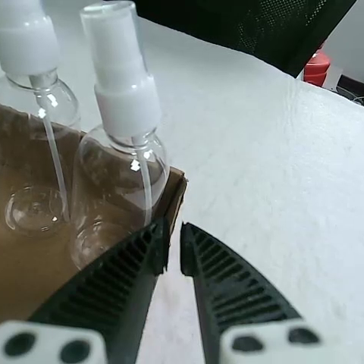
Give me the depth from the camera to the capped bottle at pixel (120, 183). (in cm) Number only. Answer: 14.6
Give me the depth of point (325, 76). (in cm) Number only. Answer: 122.8
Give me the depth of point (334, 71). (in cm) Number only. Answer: 184.0
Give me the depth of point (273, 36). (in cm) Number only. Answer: 50.3
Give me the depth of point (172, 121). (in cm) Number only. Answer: 30.8
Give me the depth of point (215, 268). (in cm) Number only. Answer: 10.6
